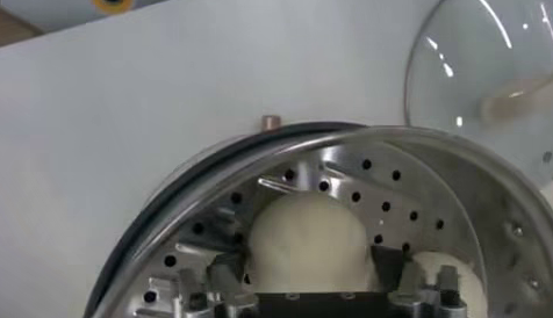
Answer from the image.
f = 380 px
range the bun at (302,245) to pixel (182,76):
20.9 cm.
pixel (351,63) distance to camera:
40.5 cm.
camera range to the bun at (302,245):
23.0 cm.
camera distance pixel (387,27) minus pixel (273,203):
16.4 cm.
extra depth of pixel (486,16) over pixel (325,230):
21.3 cm.
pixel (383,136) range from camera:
17.4 cm.
